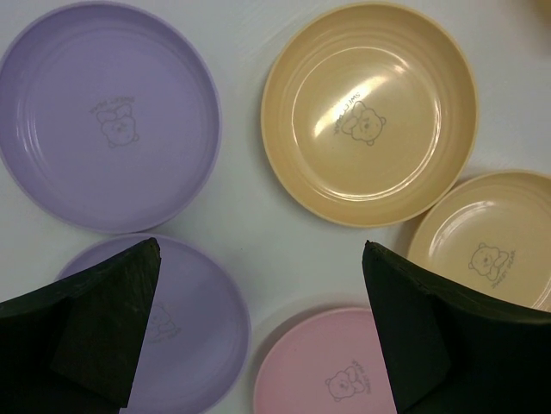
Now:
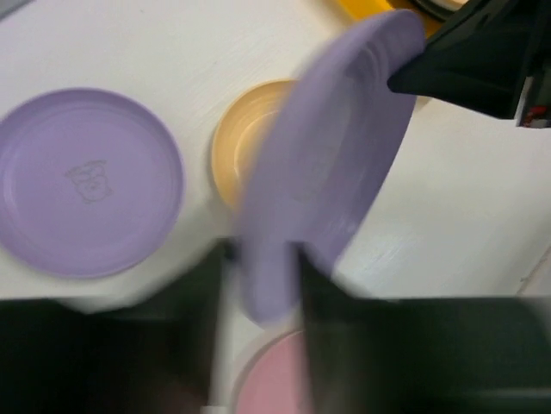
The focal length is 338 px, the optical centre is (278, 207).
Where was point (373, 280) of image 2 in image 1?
hidden
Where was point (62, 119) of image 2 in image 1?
[86, 42]
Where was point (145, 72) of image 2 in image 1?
out of view
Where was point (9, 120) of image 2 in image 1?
[25, 39]
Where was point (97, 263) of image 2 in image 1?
[120, 216]
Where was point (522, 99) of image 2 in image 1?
out of view
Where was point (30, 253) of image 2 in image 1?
[52, 197]
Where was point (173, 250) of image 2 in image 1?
[204, 212]
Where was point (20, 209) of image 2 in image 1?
[43, 146]
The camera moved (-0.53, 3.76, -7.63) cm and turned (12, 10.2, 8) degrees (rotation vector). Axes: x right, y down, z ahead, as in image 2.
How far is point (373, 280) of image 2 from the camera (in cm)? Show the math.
In image 1: hidden, so can't triangulate
Depth ≈ 43.4 cm
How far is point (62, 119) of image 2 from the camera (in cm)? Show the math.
In image 1: (86, 42)
Lens distortion: small
With the camera's turn undone = (86, 42) rotated by (-12, -10.2, -8) degrees = (-3, 140)
Parallax in x = -3 − 62 = -65 px
Pixels from centre = -3 − 278 = -281 px
Depth = (focal length × move right − pixels from centre × move ahead) / parallax = (338 × (-0.53) − (-281) × (-7.63)) / (-65) = (-179.14 − 2144.03) / (-65) = -2323.17 / (-65) = 35.7 cm
